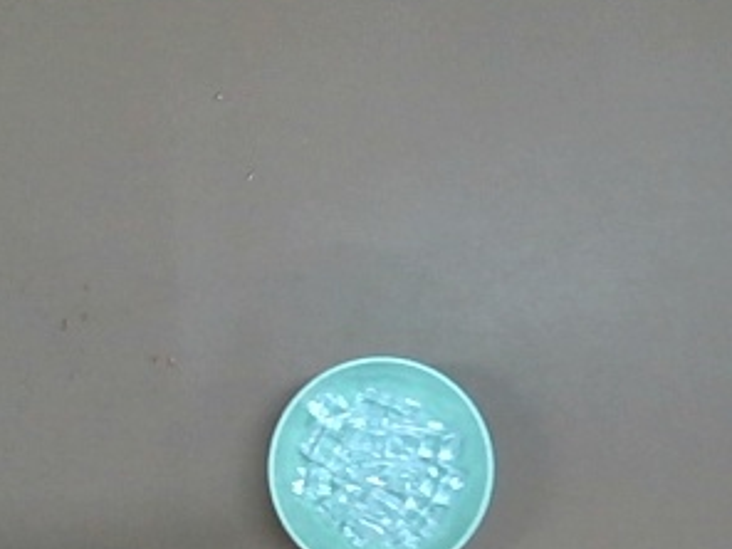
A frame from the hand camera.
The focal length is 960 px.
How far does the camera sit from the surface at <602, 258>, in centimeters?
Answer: 63.3 cm
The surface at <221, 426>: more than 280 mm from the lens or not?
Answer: yep
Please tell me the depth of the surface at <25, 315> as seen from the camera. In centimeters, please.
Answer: 61.9 cm
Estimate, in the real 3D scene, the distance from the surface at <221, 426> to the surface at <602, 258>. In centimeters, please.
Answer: 27.2 cm
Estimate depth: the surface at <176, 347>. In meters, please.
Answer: 0.619 m
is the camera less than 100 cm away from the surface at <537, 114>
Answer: yep
